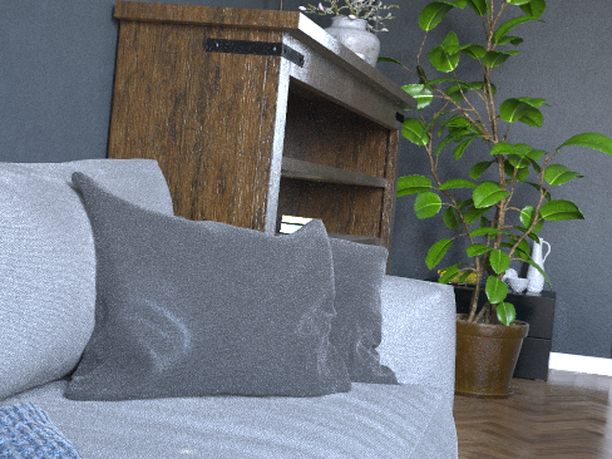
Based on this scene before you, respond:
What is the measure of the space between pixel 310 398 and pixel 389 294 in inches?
17.8

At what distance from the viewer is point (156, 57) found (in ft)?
8.72

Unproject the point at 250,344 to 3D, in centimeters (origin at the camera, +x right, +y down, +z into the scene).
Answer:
(-9, 18, 176)

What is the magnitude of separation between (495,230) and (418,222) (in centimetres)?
135

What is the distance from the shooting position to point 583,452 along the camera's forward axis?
11.9 ft

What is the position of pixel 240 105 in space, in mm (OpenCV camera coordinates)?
(-153, -290, 2608)

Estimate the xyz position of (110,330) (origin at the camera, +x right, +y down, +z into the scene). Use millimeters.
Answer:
(-291, 150, 1690)

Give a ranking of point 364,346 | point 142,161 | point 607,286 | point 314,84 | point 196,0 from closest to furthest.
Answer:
1. point 364,346
2. point 142,161
3. point 314,84
4. point 196,0
5. point 607,286

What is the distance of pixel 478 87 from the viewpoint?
15.3 feet

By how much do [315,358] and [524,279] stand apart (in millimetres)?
3615

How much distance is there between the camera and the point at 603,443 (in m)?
3.78

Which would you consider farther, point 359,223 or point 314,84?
point 359,223

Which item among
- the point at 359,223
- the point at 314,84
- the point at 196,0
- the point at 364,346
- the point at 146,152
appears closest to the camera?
the point at 364,346

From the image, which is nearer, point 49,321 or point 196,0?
point 49,321

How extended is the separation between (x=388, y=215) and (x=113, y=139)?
180cm

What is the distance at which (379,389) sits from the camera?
79.8 inches

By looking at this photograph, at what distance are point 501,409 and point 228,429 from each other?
2.85m

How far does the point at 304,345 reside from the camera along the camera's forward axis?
1825 millimetres

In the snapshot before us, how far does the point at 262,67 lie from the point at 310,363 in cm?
97

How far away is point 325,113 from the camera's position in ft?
14.5

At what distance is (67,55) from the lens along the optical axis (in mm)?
2473

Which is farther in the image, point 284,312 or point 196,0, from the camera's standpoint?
point 196,0

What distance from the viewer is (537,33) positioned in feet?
18.3
